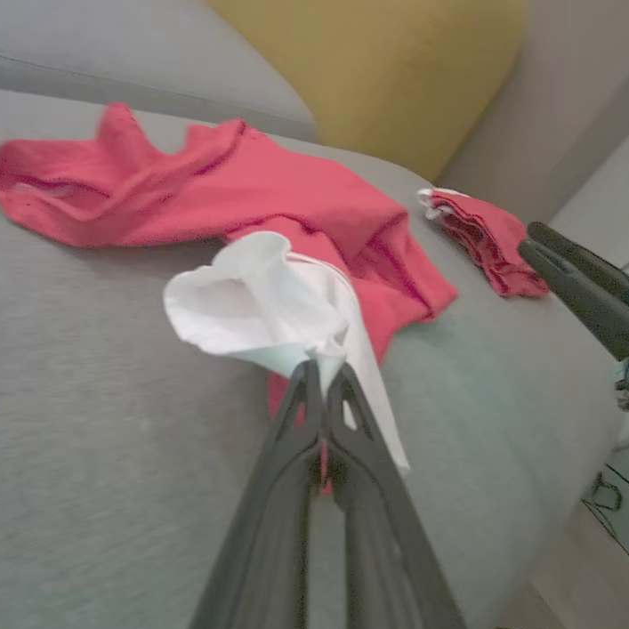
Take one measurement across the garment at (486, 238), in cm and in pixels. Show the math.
True span ≈ 6.0 cm
Edge pixels: (470, 254), (512, 215)
Span in the image = √((512 − 470)² + (254 − 215)²) = 57 px
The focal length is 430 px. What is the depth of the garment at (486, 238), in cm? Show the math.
Distance from the camera = focal length × true span ÷ span in the image = 430 × 6.0 ÷ 57 = 45.3 cm
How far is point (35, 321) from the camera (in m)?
0.186
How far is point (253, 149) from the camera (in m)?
0.285
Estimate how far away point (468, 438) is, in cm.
29.9
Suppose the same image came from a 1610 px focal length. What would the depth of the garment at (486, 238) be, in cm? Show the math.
Distance from the camera = focal length × true span ÷ span in the image = 1610 × 6.0 ÷ 57 = 169.5 cm
